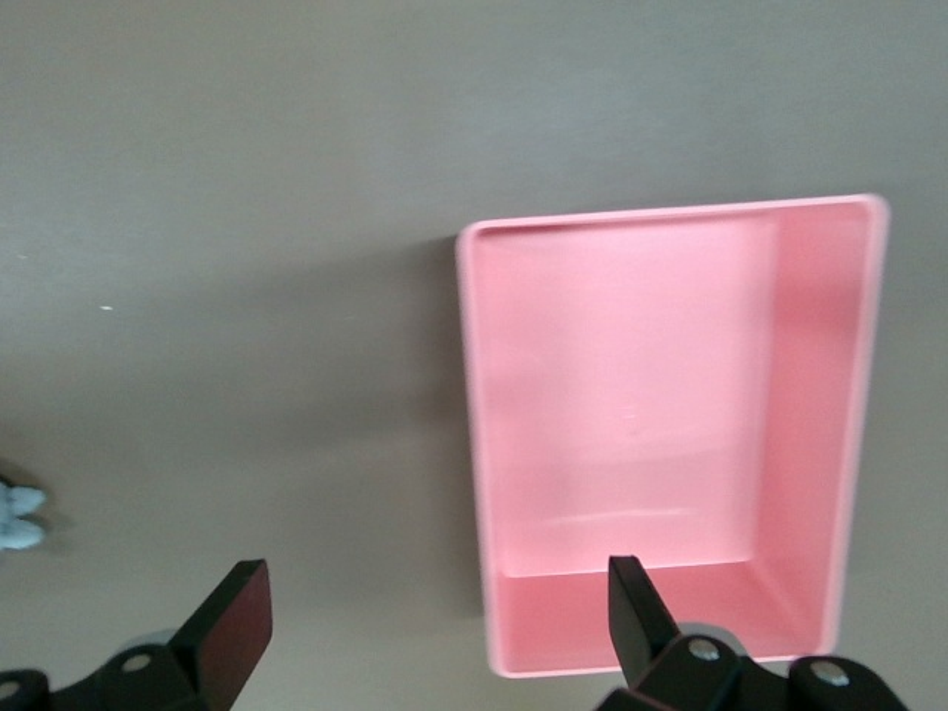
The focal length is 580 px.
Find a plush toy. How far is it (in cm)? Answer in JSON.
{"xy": [11, 502], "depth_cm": 47.0}
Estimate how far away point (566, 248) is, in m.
0.419
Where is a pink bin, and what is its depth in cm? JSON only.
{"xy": [670, 359], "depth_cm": 44.3}
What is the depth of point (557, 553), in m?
0.491
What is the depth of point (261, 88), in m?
0.390
